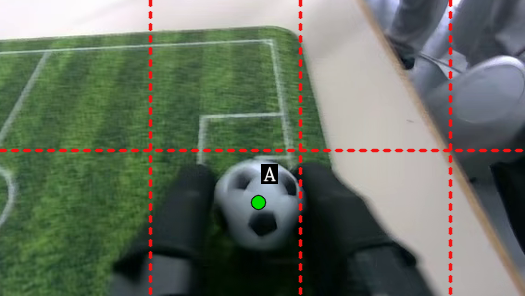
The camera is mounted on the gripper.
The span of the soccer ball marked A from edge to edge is 0.02 metres.
